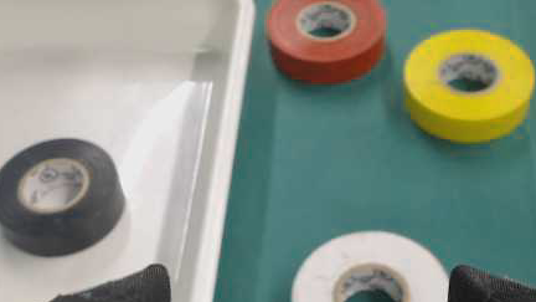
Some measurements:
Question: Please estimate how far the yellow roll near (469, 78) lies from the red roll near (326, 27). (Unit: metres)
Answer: 0.099 m

